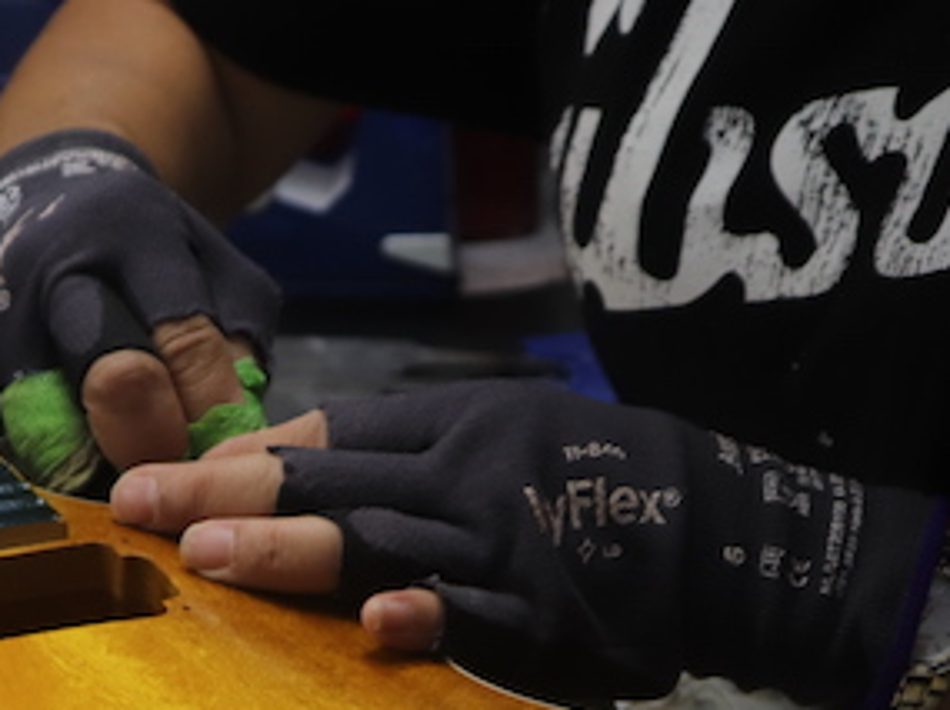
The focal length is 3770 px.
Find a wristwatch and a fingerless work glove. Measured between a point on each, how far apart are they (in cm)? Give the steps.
Wristwatch: at (938, 645), depth ≈ 86.2 cm
Fingerless work glove: at (621, 545), depth ≈ 86.4 cm
Difference in the image plane ≈ 7.6 cm
Depth difference = 86.4 - 86.2 = 0.2 cm
Total distance = √(difference in the image plane² + depth difference²) = √(7.6² + 0.2²) = 7.6 cm
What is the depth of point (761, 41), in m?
0.95
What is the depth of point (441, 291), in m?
1.56
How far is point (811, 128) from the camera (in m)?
0.95
